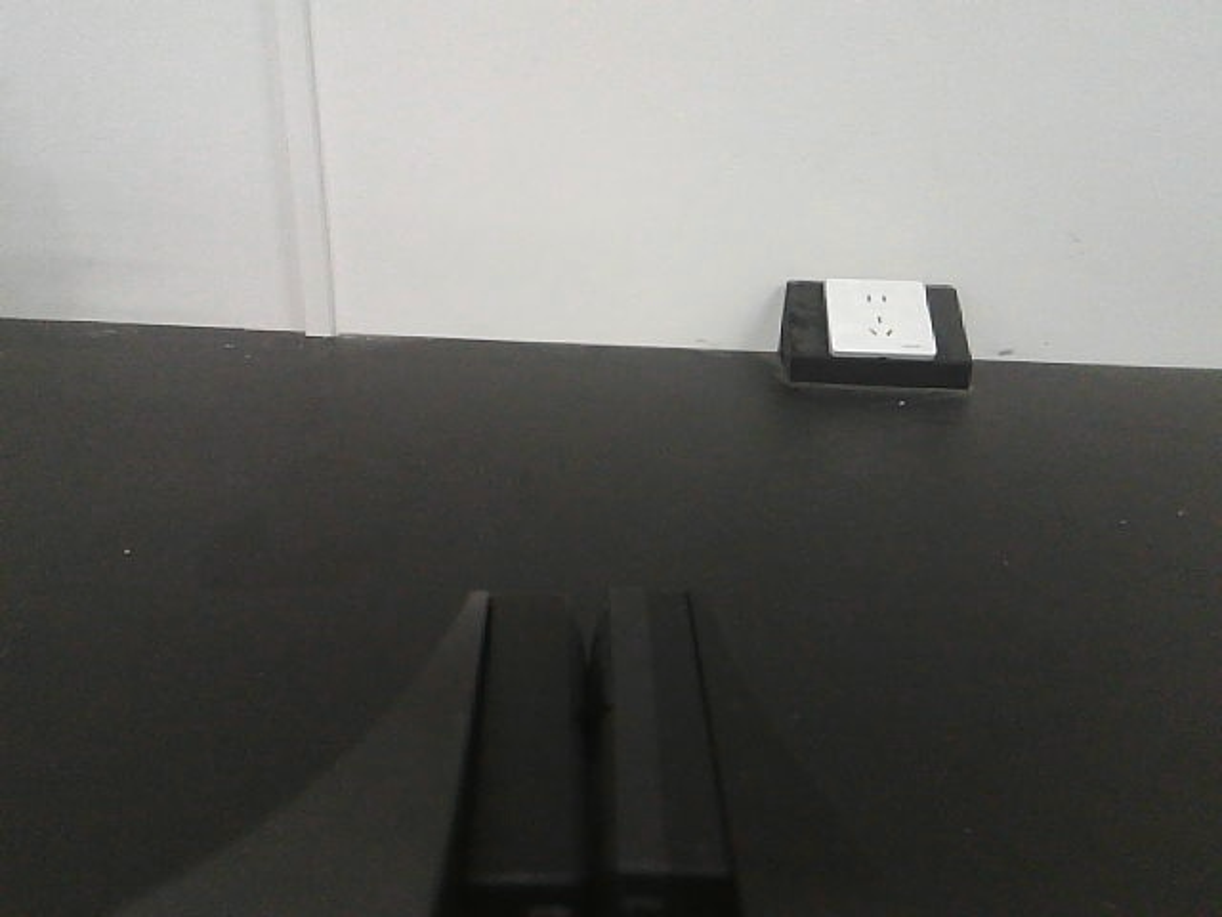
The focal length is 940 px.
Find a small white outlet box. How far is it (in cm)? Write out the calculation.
Position in the image: (875, 316)
Endpoints: (828, 317), (931, 321)
Size in the image = √((931 - 828)² + (321 - 317)²) = 103 px
Real size ≈ 8.4 cm
Distance = focal length × real size / size in the image = 940 × 8.4 / 103 = 76.7 cm
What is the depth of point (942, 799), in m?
0.34
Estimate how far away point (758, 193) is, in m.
0.81
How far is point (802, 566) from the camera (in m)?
0.50
